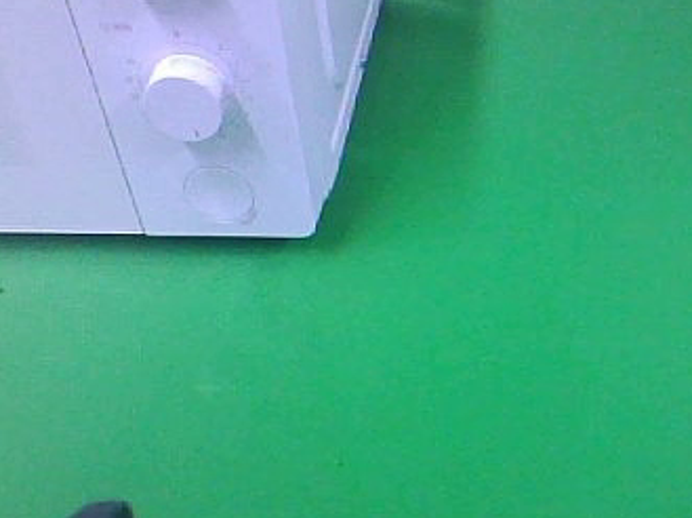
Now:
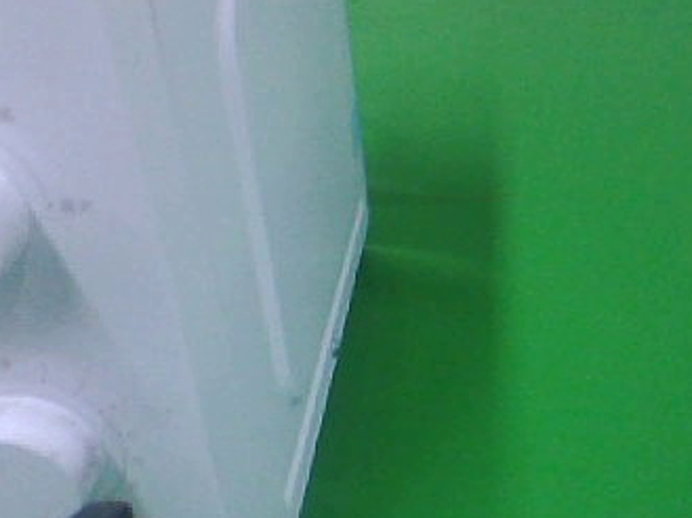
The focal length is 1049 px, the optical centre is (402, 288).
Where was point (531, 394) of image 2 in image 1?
[500, 98]
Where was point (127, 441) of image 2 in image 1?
[245, 84]
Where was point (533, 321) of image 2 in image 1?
[507, 50]
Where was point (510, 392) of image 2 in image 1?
[486, 97]
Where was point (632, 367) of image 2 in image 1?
[575, 82]
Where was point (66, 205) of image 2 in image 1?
out of view
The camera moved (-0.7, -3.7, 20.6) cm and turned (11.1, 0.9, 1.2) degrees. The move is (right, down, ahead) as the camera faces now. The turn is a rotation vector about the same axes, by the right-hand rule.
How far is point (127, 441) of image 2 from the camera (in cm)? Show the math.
Match in image 1: (245, 84)
Lens distortion: small
Corrected for the turn = (245, 84) rotated by (-11.1, -0.9, -1.2) degrees = (229, 293)
Disparity in y = 293 − 441 = -148 px
Pixels from centre = 293 − 288 = 5 px
Depth = (focal length × move down − pixels from centre × move ahead) ÷ disparity = (1049 × (-3.7) − 5 × 20.6) ÷ (-148) = (-3881.3 − 103) ÷ (-148) = -3984.3 ÷ (-148) = 26.9 cm
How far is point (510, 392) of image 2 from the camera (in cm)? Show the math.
Match in image 1: (486, 97)
Lens distortion: small
Corrected for the turn = (486, 97) rotated by (-11.1, -0.9, -1.2) degrees = (466, 301)
Disparity in y = 301 − 392 = -91 px
Pixels from centre = 301 − 288 = 13 px
Depth = (focal length × move down − pixels from centre × move ahead) ÷ disparity = (1049 × (-3.7) − 13 × 20.6) ÷ (-91) = (-3881.3 − 267.8) ÷ (-91) = -4149.1 ÷ (-91) = 45.6 cm
